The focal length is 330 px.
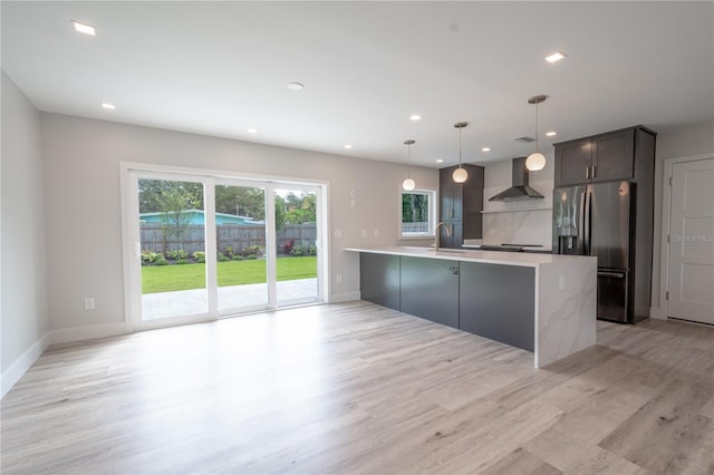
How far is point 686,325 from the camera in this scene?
4.23 meters

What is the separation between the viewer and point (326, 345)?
3541 millimetres

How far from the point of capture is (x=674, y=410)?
2248 millimetres

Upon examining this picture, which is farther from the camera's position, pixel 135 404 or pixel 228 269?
pixel 228 269

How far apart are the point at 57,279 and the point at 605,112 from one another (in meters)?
6.20

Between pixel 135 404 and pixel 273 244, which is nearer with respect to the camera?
pixel 135 404

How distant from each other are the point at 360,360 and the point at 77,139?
3880 mm

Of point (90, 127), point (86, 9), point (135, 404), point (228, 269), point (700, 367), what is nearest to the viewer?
point (86, 9)

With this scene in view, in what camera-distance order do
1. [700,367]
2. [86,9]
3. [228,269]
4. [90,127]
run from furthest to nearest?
[228,269], [90,127], [700,367], [86,9]

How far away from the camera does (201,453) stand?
1.85 m

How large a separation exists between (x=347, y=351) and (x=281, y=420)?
4.10ft

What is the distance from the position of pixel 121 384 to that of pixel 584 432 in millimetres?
3345

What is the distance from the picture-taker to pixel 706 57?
8.05 ft

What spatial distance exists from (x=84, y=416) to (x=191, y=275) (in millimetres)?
2383

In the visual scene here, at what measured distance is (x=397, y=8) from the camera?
6.19 feet

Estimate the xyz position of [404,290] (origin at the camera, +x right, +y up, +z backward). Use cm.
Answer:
(68, -76, -482)

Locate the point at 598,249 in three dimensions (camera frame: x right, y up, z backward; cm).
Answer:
(325, -16, -450)

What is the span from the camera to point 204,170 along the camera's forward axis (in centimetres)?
445

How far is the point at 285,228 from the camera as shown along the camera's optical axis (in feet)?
17.1

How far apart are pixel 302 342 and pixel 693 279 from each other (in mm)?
4946

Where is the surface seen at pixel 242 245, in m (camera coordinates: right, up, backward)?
(-1.66, -0.12, -4.84)

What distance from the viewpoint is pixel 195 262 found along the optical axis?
448 centimetres

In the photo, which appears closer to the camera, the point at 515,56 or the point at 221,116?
the point at 515,56
